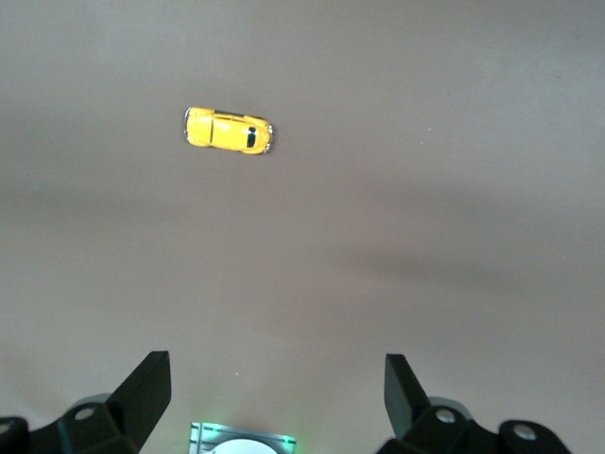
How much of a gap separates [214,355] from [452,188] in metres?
0.456

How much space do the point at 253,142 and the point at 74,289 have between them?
0.382m

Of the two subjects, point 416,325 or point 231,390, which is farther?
point 231,390

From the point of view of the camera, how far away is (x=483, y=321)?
1.864 ft

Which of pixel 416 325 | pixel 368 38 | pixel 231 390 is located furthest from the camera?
pixel 231 390

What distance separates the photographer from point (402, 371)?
5.10 inches

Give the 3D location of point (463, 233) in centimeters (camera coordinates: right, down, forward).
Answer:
(22.6, 0.7, 52.0)

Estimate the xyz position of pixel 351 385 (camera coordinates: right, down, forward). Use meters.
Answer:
(0.079, 0.268, 0.622)

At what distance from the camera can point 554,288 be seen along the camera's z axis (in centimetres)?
54.5

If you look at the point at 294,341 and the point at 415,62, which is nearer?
the point at 415,62

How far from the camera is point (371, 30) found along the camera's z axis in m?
0.435

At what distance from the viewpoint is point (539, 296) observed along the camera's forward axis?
551mm

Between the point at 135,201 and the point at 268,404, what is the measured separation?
1.347 feet

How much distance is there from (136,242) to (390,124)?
0.399 meters

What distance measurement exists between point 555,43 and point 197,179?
479 mm

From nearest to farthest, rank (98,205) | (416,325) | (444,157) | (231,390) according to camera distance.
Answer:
(444,157), (98,205), (416,325), (231,390)

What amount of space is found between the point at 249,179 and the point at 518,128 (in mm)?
359

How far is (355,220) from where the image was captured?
51.9cm

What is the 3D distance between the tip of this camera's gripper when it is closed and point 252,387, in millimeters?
521

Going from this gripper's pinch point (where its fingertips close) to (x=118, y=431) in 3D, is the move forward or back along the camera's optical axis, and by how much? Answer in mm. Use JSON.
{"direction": "back", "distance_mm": 56}

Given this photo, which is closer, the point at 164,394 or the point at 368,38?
the point at 164,394

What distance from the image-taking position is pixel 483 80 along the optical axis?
17.71 inches

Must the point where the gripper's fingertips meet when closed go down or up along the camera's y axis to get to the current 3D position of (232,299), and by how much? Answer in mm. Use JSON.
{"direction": "down", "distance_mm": 51}

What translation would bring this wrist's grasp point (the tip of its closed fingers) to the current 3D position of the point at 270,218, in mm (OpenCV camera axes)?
(-38, -73, 359)

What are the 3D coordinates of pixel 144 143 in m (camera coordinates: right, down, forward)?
(-0.217, -0.115, 0.490)

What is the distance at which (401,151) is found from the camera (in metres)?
0.483

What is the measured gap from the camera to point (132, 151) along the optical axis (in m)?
0.494
